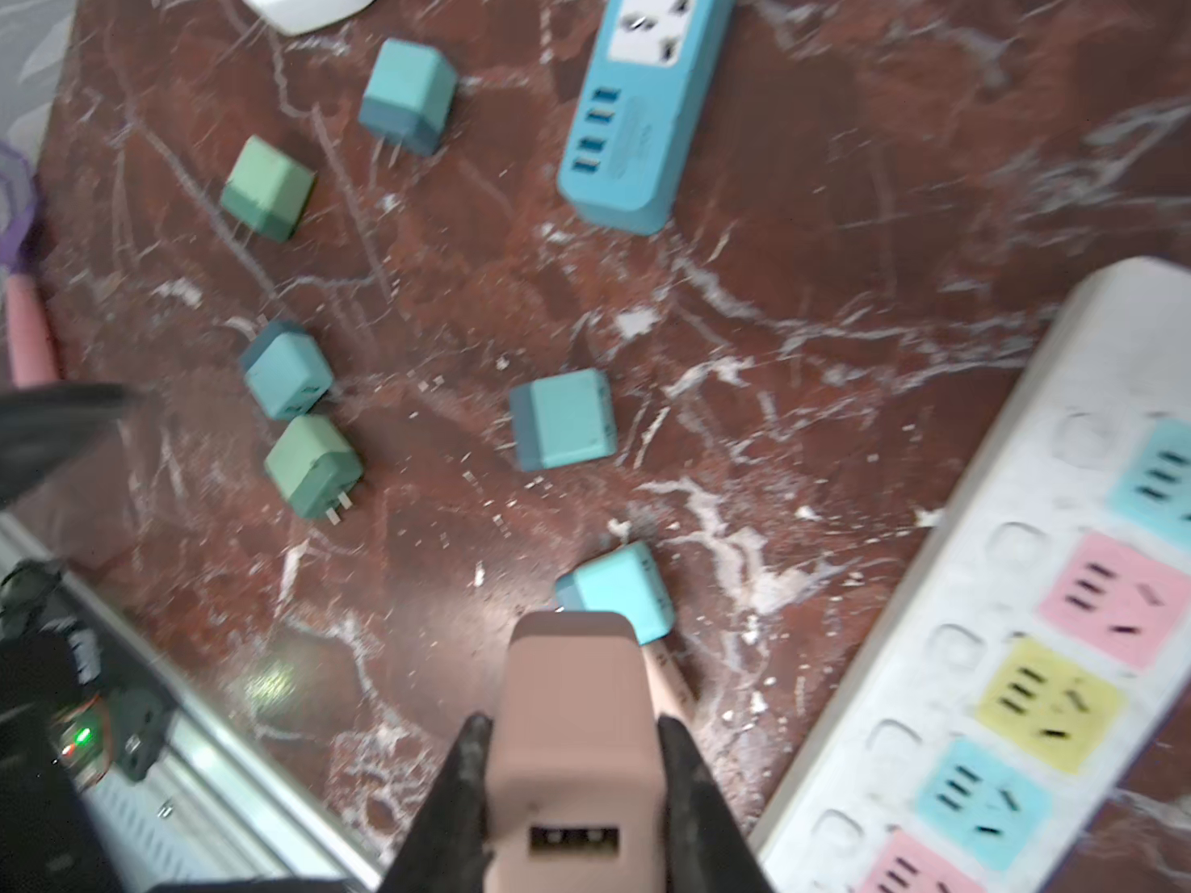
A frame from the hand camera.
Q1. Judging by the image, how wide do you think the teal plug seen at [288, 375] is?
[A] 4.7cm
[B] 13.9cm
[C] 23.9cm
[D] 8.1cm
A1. A

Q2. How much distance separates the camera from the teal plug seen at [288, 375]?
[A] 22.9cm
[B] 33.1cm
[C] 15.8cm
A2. B

